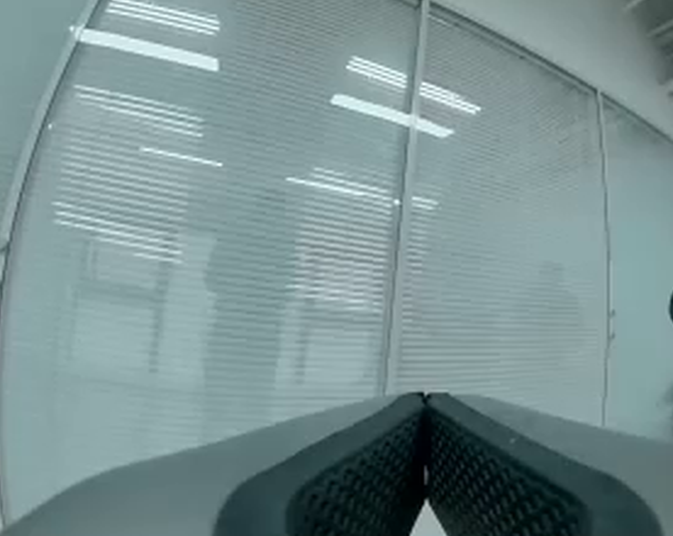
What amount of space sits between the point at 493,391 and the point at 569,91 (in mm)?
1290

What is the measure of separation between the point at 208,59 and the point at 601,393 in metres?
1.816

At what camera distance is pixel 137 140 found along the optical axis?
85.0 centimetres

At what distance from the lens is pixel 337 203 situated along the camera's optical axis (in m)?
0.989

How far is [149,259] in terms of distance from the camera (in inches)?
33.91

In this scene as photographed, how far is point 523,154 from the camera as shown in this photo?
1172mm

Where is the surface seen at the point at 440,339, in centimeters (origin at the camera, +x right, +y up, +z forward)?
(30.1, -22.0, 106.2)

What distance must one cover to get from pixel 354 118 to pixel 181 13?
1.882 ft

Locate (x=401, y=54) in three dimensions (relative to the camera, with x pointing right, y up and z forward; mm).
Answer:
(186, 687, 1051)

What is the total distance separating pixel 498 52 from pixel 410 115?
1.761 feet

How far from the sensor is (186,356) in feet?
2.897

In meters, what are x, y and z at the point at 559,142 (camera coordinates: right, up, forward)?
(0.879, 0.496, 1.229)

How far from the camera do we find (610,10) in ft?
4.642

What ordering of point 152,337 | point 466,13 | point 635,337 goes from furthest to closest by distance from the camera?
point 635,337, point 466,13, point 152,337

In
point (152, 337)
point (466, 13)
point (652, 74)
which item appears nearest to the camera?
point (152, 337)

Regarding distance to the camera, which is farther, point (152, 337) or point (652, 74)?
point (652, 74)

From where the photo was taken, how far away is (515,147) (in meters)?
1.164

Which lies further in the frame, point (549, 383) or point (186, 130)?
point (549, 383)

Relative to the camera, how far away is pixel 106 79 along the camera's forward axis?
2.696ft

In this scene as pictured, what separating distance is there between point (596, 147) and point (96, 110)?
1.801m

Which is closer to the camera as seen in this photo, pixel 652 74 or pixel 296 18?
pixel 296 18

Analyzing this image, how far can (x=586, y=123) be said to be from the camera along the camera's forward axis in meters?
1.282

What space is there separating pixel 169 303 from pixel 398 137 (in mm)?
764
